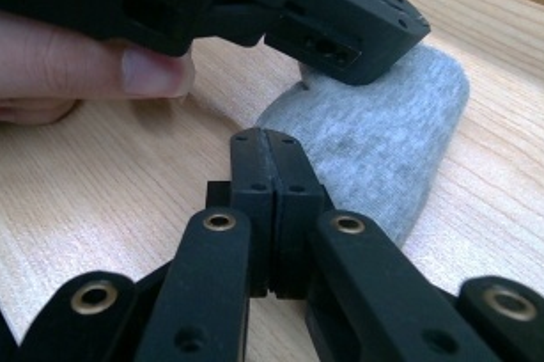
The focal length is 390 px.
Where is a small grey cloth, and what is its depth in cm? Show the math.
Position in the image: (373, 130)
Opposite edges: (304, 78), (440, 160)
Apparent span = √((440 - 304)² + (160 - 78)²) = 159 px
Physical span ≈ 4.4 cm
Depth = focal length × physical span / apparent span = 390 × 4.4 / 159 = 10.8 cm
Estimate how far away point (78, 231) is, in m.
0.127
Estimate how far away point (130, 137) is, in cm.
14.5
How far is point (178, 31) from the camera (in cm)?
8.3
